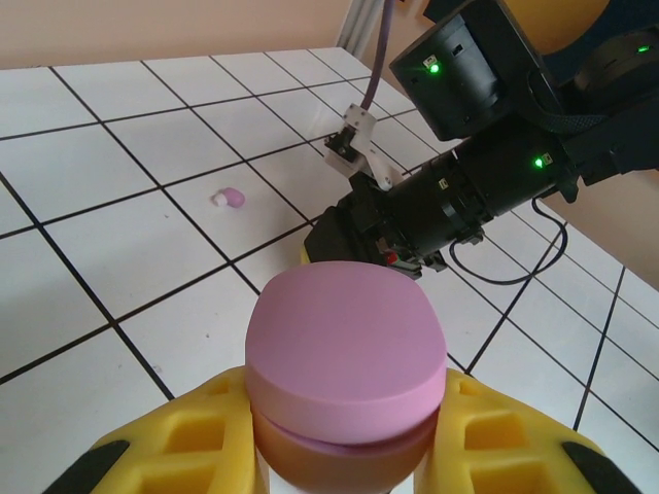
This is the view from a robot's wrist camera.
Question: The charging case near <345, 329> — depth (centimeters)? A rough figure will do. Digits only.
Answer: 8

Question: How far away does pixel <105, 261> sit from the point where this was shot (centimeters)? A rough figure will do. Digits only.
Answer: 30

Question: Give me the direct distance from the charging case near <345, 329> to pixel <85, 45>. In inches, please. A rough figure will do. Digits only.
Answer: 20

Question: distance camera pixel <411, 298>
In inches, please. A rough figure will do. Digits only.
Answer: 3

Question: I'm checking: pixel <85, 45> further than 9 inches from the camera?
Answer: yes

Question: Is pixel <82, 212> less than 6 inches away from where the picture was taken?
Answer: no

